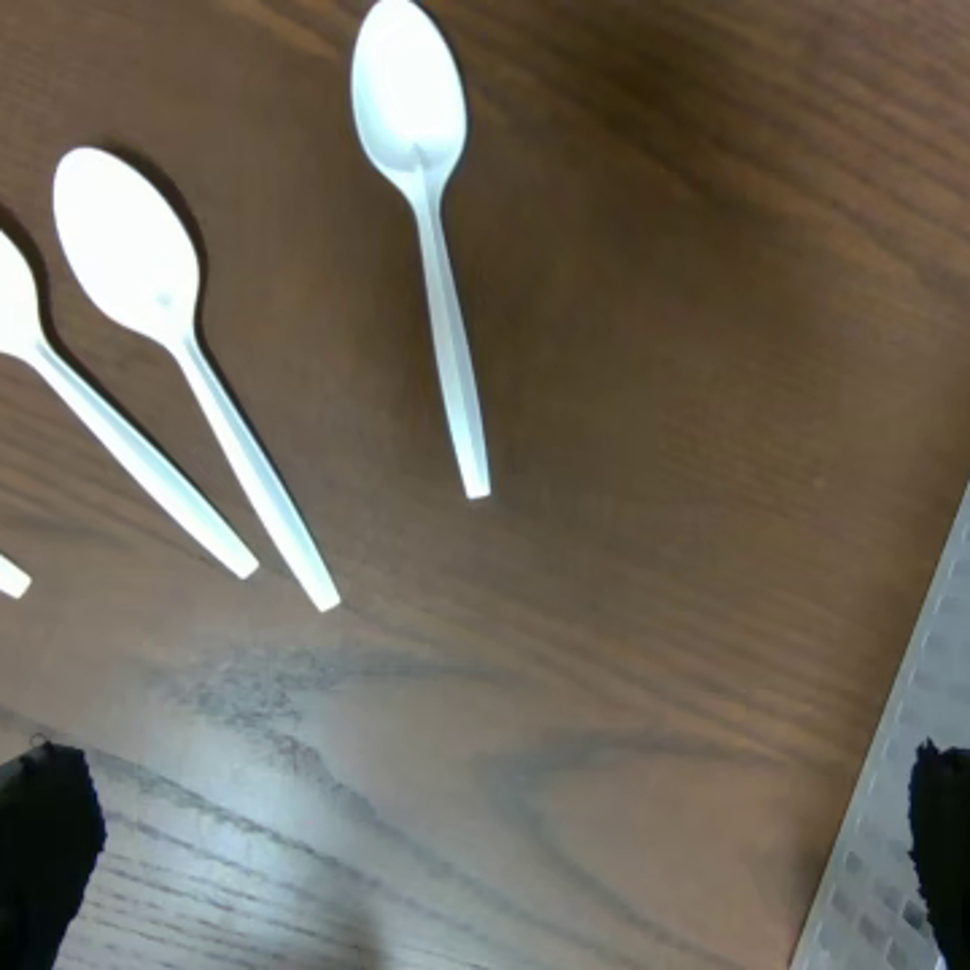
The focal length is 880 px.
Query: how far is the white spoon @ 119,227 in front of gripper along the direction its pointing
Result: About 22.2 centimetres.
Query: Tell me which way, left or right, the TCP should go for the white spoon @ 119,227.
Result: For the white spoon @ 119,227, it's left.
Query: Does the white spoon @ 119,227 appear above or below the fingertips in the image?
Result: In the image, the white spoon @ 119,227 is above the fingertips.
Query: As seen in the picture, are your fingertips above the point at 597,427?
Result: No.
